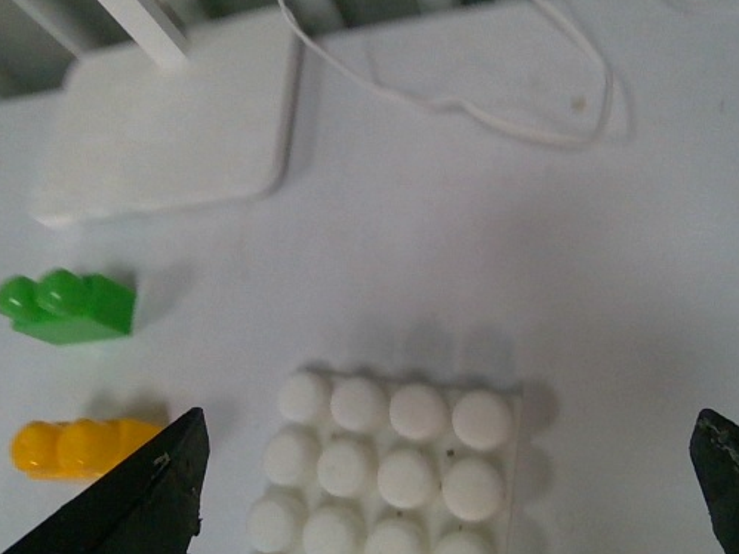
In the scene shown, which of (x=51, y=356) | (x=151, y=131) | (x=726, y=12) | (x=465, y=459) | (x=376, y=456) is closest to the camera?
(x=465, y=459)

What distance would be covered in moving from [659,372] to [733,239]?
0.08m

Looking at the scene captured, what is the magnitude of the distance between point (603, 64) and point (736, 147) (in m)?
0.09

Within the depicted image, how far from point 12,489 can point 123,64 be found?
0.34 meters

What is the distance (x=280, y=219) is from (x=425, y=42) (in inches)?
6.40

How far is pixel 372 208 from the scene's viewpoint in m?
0.38

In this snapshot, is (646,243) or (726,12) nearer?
(646,243)

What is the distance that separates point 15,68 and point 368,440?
0.55 meters

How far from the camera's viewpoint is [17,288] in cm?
36.6

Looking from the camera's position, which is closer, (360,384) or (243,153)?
(360,384)

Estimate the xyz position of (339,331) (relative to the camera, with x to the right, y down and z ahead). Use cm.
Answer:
(-1.7, 3.2, 34.7)

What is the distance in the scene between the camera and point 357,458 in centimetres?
28.7

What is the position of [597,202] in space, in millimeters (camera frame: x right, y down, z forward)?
(127, -42, 325)

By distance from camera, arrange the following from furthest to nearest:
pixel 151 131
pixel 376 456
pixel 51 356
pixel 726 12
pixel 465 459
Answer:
1. pixel 151 131
2. pixel 51 356
3. pixel 726 12
4. pixel 376 456
5. pixel 465 459

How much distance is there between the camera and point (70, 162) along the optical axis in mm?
476

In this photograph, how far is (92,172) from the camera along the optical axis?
46.2cm

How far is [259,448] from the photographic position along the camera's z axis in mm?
334

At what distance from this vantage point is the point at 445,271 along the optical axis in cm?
34.0

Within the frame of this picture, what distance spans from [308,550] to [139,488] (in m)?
0.23

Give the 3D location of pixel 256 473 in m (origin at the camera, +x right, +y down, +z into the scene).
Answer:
(-0.063, 0.110, 0.328)

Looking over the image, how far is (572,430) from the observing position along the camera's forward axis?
0.28 m

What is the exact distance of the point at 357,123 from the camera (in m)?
0.41

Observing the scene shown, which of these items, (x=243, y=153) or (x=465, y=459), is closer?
(x=465, y=459)
